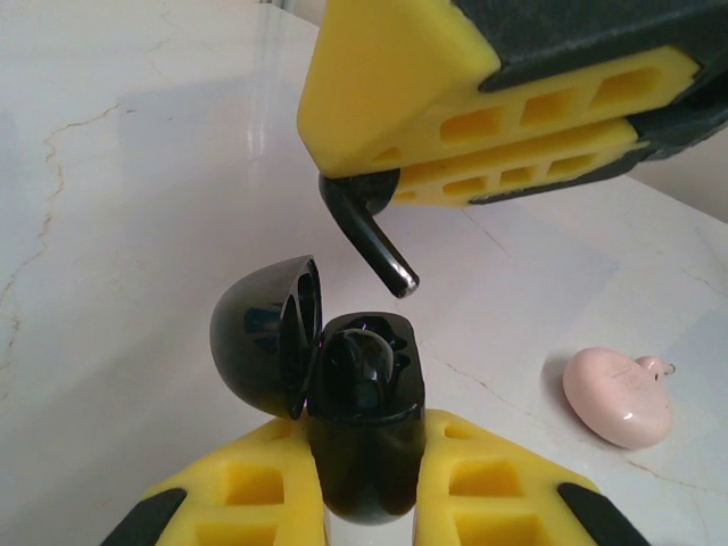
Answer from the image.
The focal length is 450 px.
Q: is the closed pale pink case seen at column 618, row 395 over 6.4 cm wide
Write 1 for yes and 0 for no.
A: 0
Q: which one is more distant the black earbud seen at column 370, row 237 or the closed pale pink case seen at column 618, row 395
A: the closed pale pink case
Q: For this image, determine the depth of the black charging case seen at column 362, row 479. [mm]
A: 74 mm
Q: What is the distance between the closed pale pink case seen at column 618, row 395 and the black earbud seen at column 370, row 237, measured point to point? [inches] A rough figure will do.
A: 7 in
